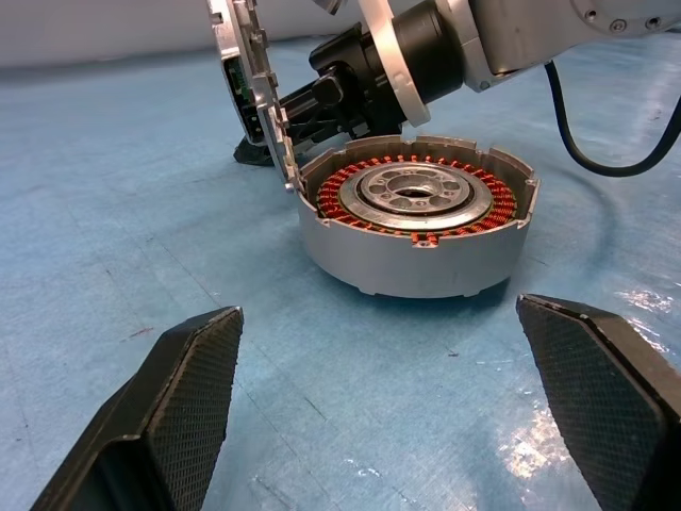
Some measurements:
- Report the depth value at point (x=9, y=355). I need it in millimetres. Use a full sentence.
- Point (x=9, y=355) sits 132 mm from the camera.
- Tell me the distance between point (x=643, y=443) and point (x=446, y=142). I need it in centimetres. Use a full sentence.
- Measured point to point, point (x=643, y=443) and point (x=446, y=142) are 15.1 cm apart.
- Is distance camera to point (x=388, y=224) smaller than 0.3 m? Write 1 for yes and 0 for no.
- 1
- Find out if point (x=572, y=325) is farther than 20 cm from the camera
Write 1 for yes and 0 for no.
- 0
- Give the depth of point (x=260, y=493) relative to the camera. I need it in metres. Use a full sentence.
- From the viewpoint of this photo, point (x=260, y=493) is 0.100 m away.
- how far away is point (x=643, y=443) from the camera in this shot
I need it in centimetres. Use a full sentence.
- Looking through the camera, point (x=643, y=443) is about 6.2 cm away.
